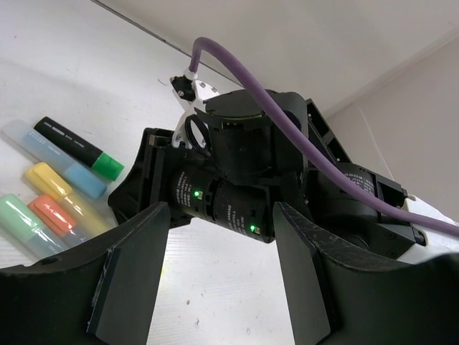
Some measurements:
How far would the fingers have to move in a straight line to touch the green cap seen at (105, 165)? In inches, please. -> Approximately 9.6 inches
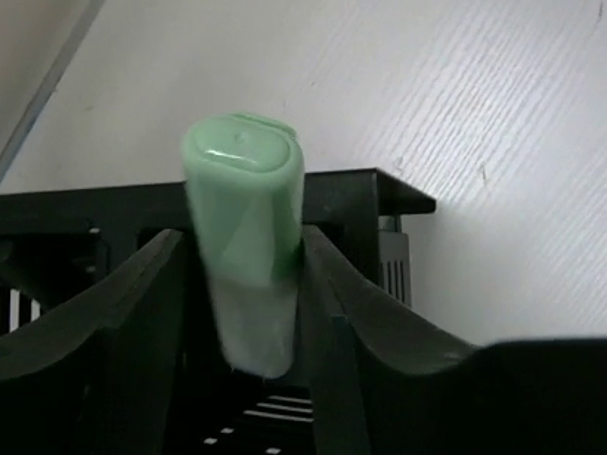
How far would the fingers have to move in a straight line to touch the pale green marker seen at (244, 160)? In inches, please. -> Approximately 1.6 inches
